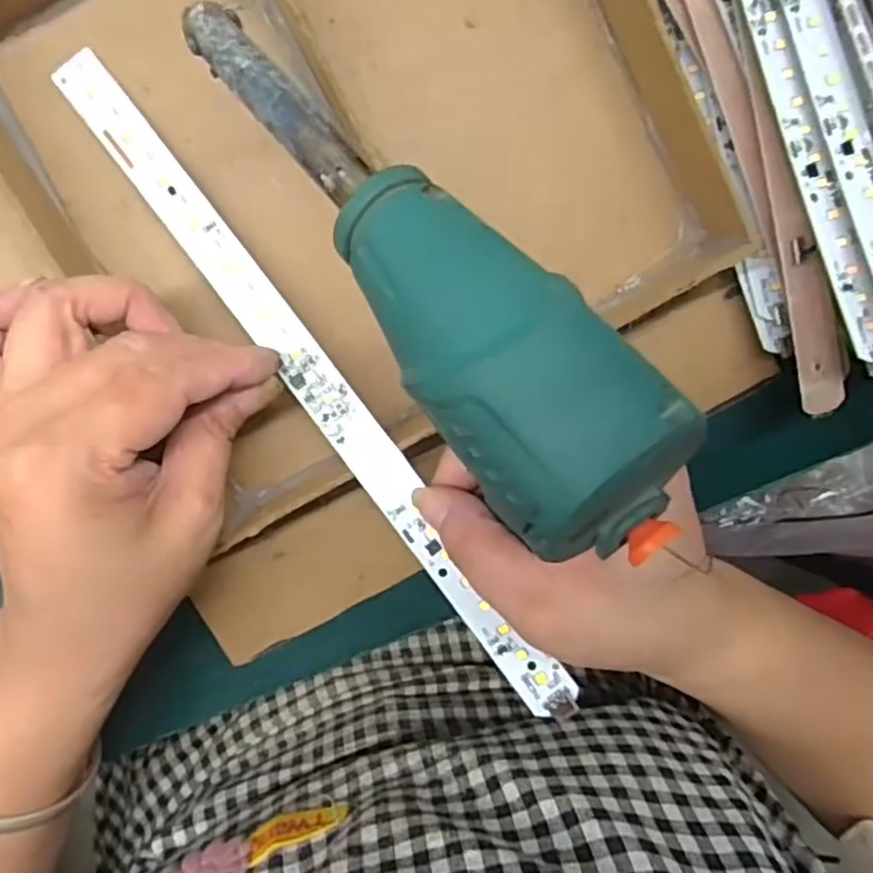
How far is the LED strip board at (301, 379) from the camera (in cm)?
24.8
